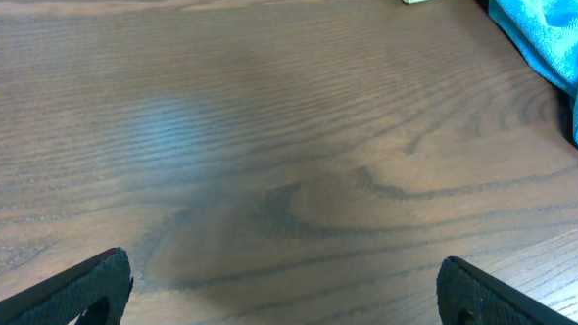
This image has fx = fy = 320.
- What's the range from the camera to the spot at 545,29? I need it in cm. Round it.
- About 32 cm.
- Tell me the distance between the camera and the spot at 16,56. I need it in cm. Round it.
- About 23 cm.
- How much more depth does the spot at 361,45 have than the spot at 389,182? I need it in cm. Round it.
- About 6 cm.
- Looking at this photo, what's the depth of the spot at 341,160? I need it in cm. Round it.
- About 25 cm.
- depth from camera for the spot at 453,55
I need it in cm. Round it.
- About 32 cm.
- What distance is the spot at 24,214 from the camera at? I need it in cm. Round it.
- About 18 cm.
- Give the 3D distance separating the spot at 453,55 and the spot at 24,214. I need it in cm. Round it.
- About 38 cm.
